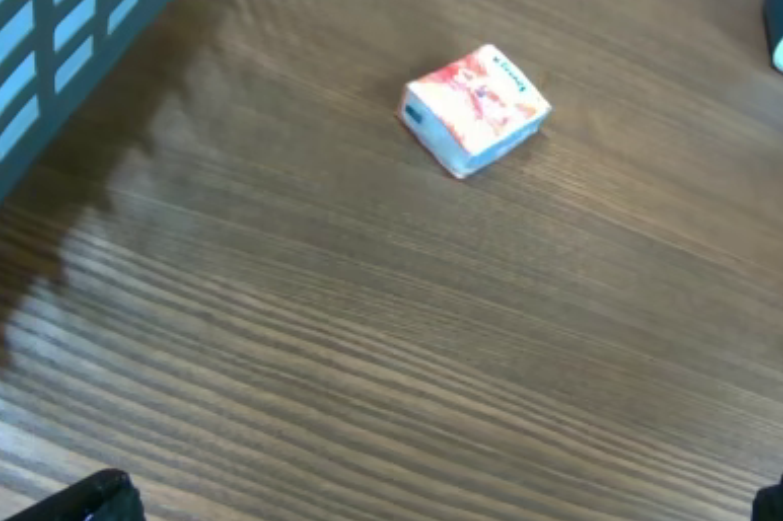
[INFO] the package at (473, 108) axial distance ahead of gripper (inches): 11.2
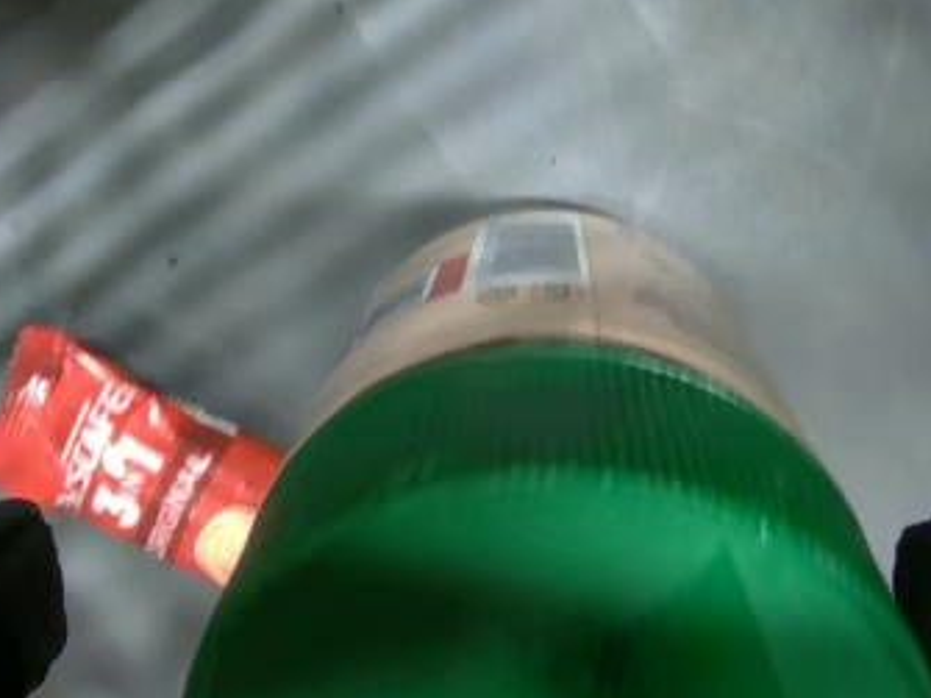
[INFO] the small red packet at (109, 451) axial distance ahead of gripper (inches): 2.0
